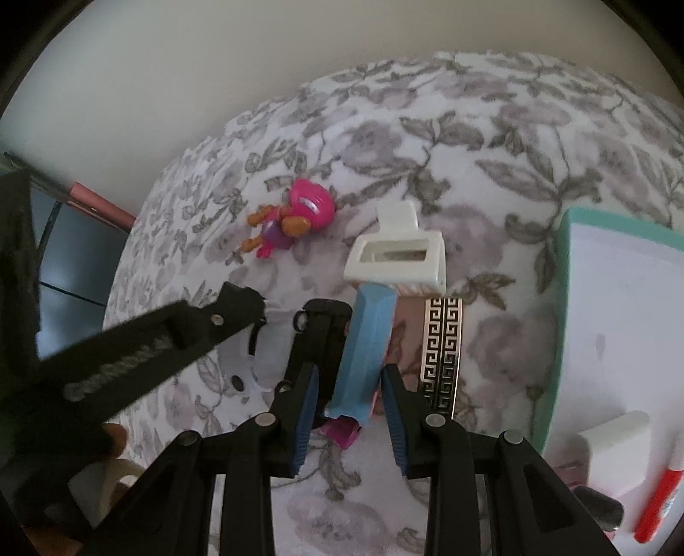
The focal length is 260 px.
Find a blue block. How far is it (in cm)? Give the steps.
Position in the image: (369, 335)
Edges: (347, 416), (381, 285)
Apparent size = √((381 − 347)² + (416 − 285)²) = 135 px
Physical size ≈ 6.4 cm
Distance from the camera = focal length × physical size ÷ apparent size = 260 × 6.4 ÷ 135 = 12.3 cm
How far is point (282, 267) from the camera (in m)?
0.205
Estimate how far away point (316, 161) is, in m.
0.224
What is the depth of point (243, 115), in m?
0.374
